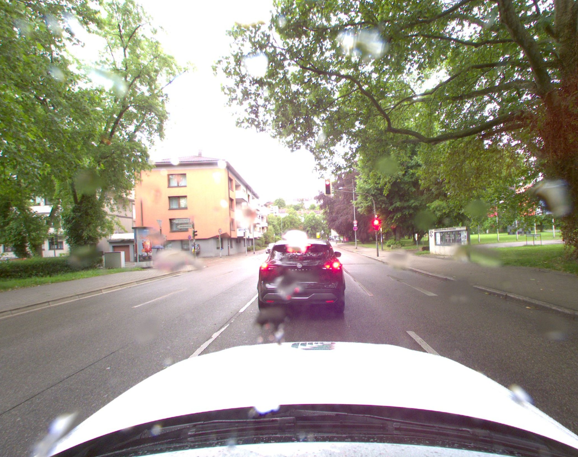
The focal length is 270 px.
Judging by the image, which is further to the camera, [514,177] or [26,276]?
[514,177]

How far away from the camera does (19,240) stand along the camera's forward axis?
772 inches

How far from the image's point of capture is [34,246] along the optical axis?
21.2 metres

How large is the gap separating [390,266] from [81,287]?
14.4 m

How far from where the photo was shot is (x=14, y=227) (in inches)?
740

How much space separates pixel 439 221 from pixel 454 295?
92.8 ft

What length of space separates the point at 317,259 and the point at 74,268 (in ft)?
60.6

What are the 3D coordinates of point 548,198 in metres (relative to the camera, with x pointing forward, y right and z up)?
(8.18, 8.42, 0.97)

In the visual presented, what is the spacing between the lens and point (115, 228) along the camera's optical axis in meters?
21.4

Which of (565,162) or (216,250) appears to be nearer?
(565,162)

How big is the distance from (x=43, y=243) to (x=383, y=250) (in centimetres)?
2947

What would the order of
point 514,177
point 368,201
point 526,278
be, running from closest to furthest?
point 526,278 < point 514,177 < point 368,201

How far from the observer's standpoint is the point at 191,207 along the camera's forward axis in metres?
35.0

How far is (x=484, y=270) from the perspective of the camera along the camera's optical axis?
9.88 meters

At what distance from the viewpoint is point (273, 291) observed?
5.22m

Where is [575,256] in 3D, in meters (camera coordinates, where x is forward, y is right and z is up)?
(9.11, 10.56, -1.02)

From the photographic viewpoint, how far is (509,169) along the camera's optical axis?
63.8 feet

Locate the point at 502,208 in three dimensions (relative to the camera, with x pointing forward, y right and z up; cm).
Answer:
(1631, 1369, 126)

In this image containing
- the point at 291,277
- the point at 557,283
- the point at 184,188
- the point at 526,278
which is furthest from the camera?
the point at 184,188

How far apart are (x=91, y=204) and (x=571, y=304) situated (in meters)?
22.4

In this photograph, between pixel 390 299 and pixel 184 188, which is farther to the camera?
pixel 184 188

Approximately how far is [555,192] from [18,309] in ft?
54.8

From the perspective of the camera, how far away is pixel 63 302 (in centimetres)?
912
